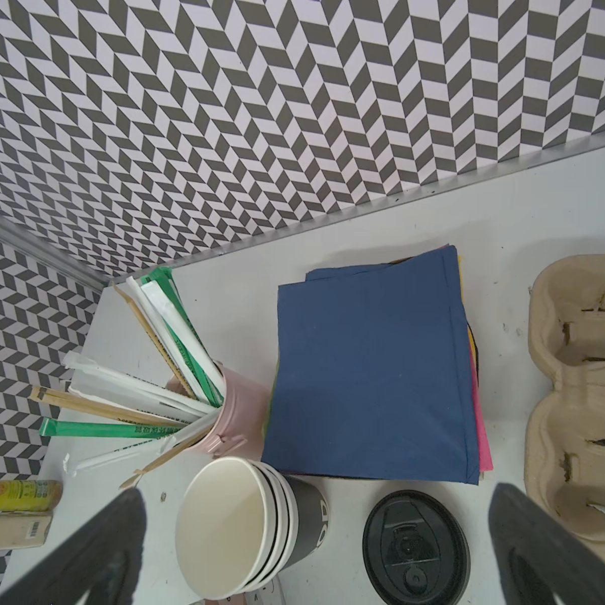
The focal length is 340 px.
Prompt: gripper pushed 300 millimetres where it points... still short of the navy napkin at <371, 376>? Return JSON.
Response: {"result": false}

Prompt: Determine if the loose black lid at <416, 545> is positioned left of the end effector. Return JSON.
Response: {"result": false}

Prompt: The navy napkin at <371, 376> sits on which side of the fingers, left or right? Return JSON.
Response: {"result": "right"}

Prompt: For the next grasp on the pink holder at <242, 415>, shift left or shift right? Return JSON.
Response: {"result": "left"}

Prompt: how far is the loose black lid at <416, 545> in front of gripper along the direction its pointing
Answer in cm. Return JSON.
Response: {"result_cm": 10.6}

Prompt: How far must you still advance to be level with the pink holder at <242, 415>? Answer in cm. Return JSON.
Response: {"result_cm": 21.4}

